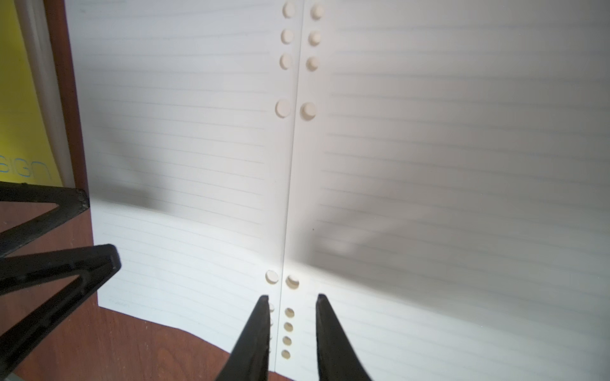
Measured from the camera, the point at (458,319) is 0.102 m away.
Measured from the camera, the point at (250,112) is 0.107 m away.
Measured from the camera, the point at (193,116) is 0.115 m away.
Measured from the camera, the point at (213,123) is 0.113 m away.
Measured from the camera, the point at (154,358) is 0.166 m away.
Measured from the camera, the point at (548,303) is 0.091 m away.
